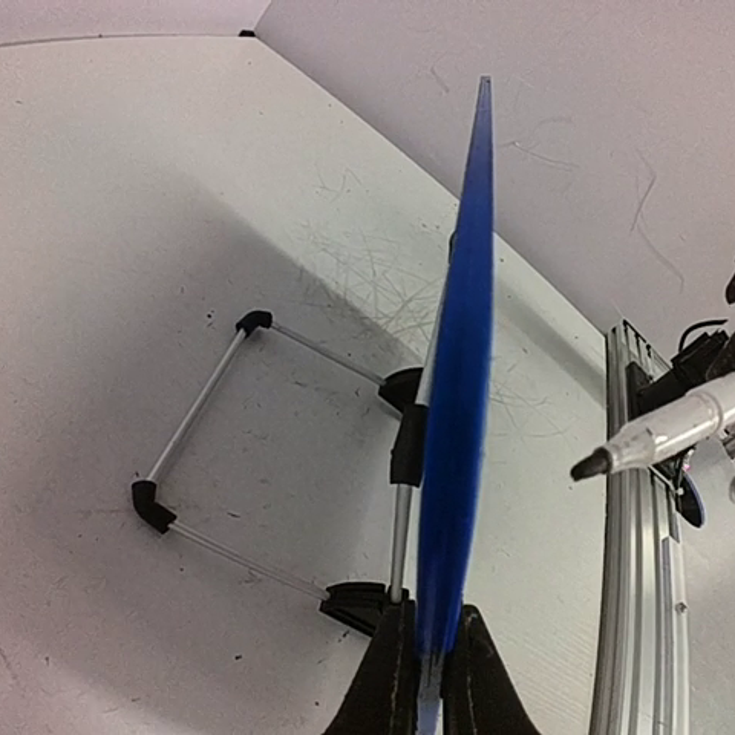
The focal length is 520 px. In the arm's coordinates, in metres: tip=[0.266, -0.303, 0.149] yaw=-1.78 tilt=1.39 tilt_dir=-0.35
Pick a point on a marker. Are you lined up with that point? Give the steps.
Marker: at (721, 401)
Where the gripper would land, going straight down: (225, 711)
Offset right in the image ≈ 0.021 m
Offset up in the image ≈ 0.022 m
Image right, in the arm's axes = (cos(yaw), sin(yaw)) = (cos(-1.78), sin(-1.78)) = (-0.208, -0.978)
Image up, in the arm's axes = (-sin(yaw), cos(yaw)) = (0.978, -0.208)
Move = offset right × image right + offset up × image up = 0.021 × (-0.208, -0.978) + 0.022 × (0.978, -0.208) = (0.017, -0.025) m
Goal = tip + move = (0.266, -0.303) + (0.017, -0.025) = (0.283, -0.328) m
Distance to move = √(0.017² + (-0.025)²) = 0.030 m
Lined up (within 0.02 m)? 0.030 ≥ 0.02, so no
